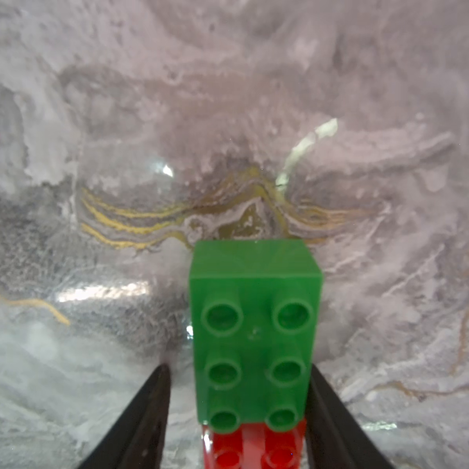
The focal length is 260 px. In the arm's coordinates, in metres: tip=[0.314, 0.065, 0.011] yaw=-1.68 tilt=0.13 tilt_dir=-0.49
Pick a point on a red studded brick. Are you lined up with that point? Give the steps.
Red studded brick: at (253, 449)
Where the gripper would land: (234, 379)
Error right in the image ≈ 0.005 m
Error up in the image ≈ -0.008 m
Image right, in the arm's axes = (cos(yaw), sin(yaw)) = (cos(-1.68), sin(-1.68)) = (-0.109, -0.994)
Image up, in the arm's axes = (-sin(yaw), cos(yaw)) = (0.994, -0.109)
Move = error right * image right + error up * image up = 0.005 * (-0.109, -0.994) + (-0.008) * (0.994, -0.109) = (-0.008, -0.004) m
New position = tip + move = (0.314, 0.065) + (-0.008, -0.004) = (0.306, 0.061) m
Length of the move = sqrt((-0.008)^2 + (-0.004)^2) = 0.009 m
Lined up (within 0.02 m)? 0.009 < 0.02, so yes
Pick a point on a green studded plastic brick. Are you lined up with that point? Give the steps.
Green studded plastic brick: at (255, 324)
Where the gripper would land: (234, 379)
Error right in the image ≈ 0.004 m
Error up in the image ≈ 0.038 m
Image right, in the arm's axes = (cos(yaw), sin(yaw)) = (cos(-1.68), sin(-1.68)) = (-0.109, -0.994)
Image up, in the arm's axes = (-sin(yaw), cos(yaw)) = (0.994, -0.109)
Move = error right * image right + error up * image up = 0.004 * (-0.109, -0.994) + 0.038 * (0.994, -0.109) = (0.037, -0.008) m
New position = tip + move = (0.314, 0.065) + (0.037, -0.008) = (0.351, 0.057) m
Length of the move = sqrt(0.037^2 + (-0.008)^2) = 0.038 m
Lined up (within 0.02 m)? 0.038 >= 0.02, so no
